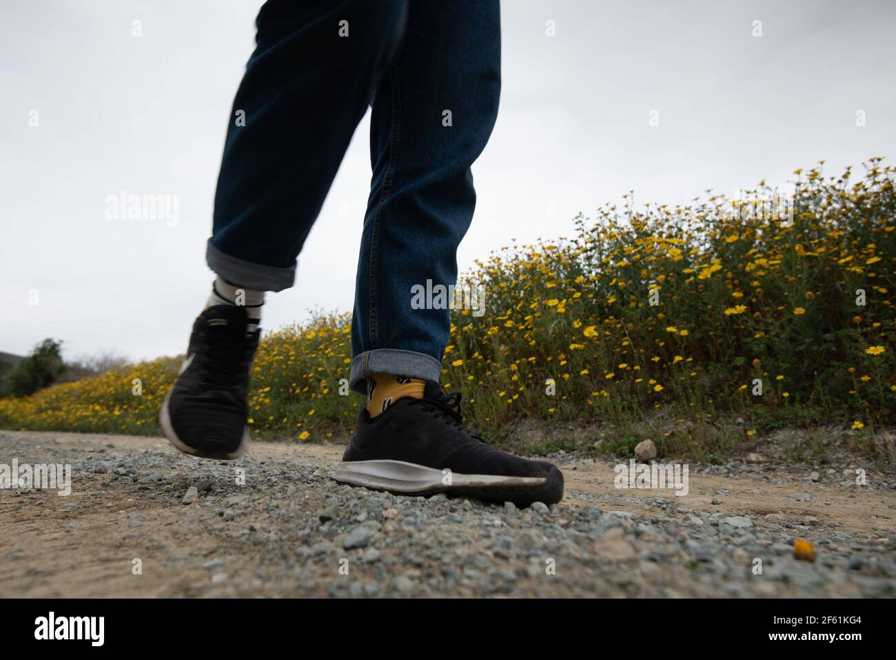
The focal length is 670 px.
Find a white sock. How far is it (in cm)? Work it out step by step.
Pixel: (238, 299)
Opposite edges: (211, 284), (260, 312)
Size in pixels = √((260 - 211)² + (312 - 284)²) = 56 px
True size ≈ 7.4 cm
Depth = focal length · true size / size in pixels = 670 · 7.4 / 56 = 88.5 cm
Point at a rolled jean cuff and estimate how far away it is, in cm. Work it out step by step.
Pixel: (393, 366)
Opposite edges: (351, 369), (441, 363)
Size in pixels = √((441 - 351)² + (369 - 363)²) = 90 px
True size ≈ 12.2 cm
Depth = focal length · true size / size in pixels = 670 · 12.2 / 90 = 90.8 cm
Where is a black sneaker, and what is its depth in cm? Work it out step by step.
Pixel: (439, 456)
Opposite edges: (353, 436), (561, 484)
Size in pixels = √((561 - 353)² + (484 - 436)²) = 213 px
True size ≈ 27.8 cm
Depth = focal length · true size / size in pixels = 670 · 27.8 / 213 = 87.4 cm
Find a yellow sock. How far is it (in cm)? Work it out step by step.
Pixel: (391, 391)
Opposite edges: (367, 397), (426, 381)
Size in pixels = √((426 - 367)² + (397 - 381)²) = 61 px
True size ≈ 8.3 cm
Depth = focal length · true size / size in pixels = 670 · 8.3 / 61 = 91.2 cm
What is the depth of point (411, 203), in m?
0.904
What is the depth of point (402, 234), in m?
0.908
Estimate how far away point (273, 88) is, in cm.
78.4
